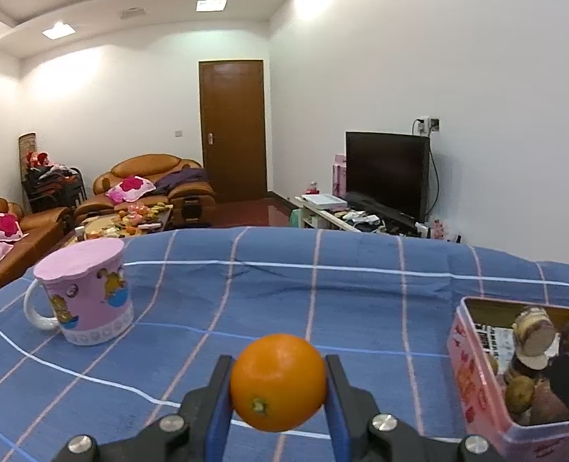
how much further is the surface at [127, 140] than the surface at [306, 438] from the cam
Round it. 349 cm.
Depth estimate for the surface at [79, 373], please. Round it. 20 cm.
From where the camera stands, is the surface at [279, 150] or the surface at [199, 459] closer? The surface at [199, 459].
